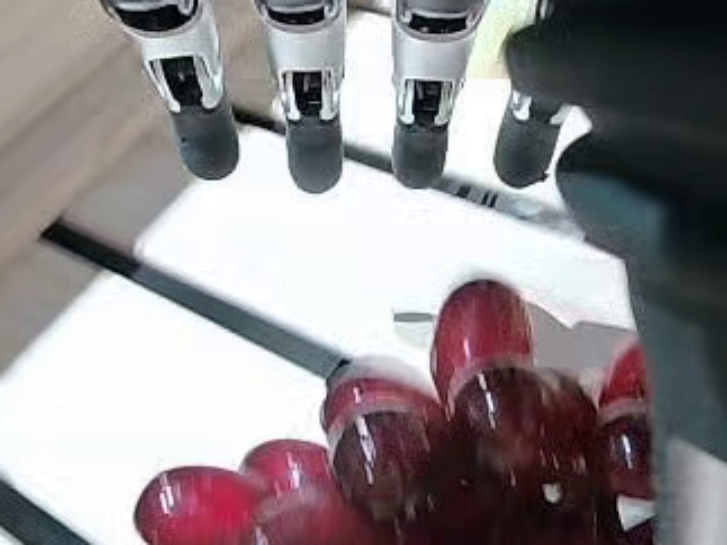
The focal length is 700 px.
**Question:** Depth-wise, how much farther is pixel column 192, row 246 than pixel column 32, row 474, in centimetres? Digits only.
**Answer:** 4.6

**Question:** From the camera's point of view, is pixel column 73, row 271 or pixel column 557, row 179 farther away?
**Answer:** pixel column 73, row 271

**Question:** Can you tell how far pixel column 55, row 300 is from the camera, in centimetres? Digits only.
**Answer:** 24.1

**Question:** Let me check the distance from pixel column 318, row 206 to pixel column 192, row 246. (in centimetres) Digits only.
**Answer:** 4.6

**Question:** Please give distance of pixel column 73, row 271 from pixel column 55, row 300. (in centimetres) Digits only.
**Answer:** 1.2

**Question:** I'm wondering how far pixel column 32, row 474 is from pixel column 61, row 122. (in centimetres) Digits only.
**Answer:** 12.7

**Question:** Estimate the camera's range to pixel column 318, row 206. (in centimetres) Digits only.
**Answer:** 24.7

